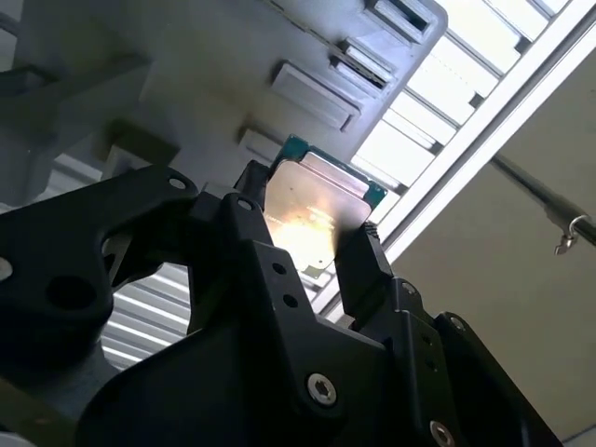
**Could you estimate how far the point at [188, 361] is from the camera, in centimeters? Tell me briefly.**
From the lens, the point at [188, 361] is about 6.4 centimeters away.

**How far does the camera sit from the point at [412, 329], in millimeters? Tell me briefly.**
The distance from the camera to the point at [412, 329] is 91 millimeters.

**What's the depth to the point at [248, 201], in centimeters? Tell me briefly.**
In this image, the depth of the point at [248, 201] is roughly 11.3 centimeters.

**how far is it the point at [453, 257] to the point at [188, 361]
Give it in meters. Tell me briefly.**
The point at [453, 257] and the point at [188, 361] sit about 1.396 meters from each other.

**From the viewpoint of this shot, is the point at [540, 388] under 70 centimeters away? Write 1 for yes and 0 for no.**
0

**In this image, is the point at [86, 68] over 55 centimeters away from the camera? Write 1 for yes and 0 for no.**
0

